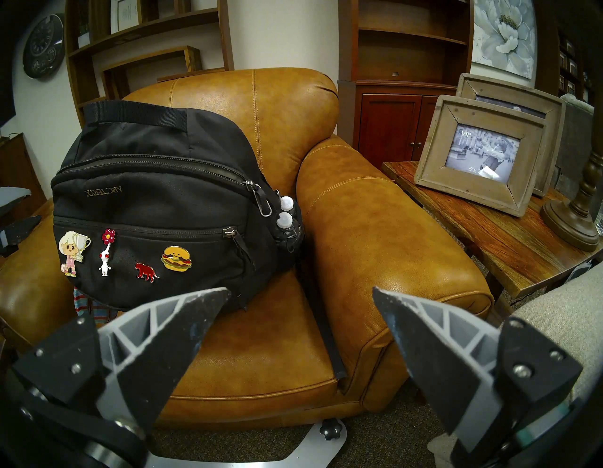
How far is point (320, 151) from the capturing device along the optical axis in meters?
0.764

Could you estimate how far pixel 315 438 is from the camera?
55.0cm

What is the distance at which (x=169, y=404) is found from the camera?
13.39 inches

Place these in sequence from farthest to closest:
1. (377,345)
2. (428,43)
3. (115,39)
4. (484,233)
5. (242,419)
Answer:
(428,43) > (115,39) > (484,233) > (242,419) > (377,345)

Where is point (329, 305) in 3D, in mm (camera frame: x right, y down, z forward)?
(55, 135, 402)

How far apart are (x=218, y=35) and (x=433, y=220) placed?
1764 millimetres

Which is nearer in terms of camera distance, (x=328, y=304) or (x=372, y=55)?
(x=328, y=304)

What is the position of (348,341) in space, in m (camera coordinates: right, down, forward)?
(0.078, 0.176, 0.344)

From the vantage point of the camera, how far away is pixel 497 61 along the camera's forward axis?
59.26 inches

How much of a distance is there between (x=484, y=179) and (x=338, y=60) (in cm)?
148.4

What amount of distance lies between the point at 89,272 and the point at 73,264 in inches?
1.20

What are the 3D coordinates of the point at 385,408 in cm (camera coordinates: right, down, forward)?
(28.8, 58.8, 66.3)

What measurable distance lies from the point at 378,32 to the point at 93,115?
171.9cm

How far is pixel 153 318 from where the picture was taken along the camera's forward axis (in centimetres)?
7.3

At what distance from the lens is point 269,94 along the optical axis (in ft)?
2.341

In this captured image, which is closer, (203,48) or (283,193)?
(283,193)

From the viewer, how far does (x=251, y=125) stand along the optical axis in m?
0.713

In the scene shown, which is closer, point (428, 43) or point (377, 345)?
point (377, 345)

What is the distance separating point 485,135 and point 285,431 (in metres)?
1.022

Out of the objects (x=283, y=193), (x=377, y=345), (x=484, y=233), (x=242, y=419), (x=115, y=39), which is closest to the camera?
(x=377, y=345)

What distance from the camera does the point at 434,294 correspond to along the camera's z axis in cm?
28.8

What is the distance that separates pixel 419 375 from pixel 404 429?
2.763ft

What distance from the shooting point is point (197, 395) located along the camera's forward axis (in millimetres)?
345
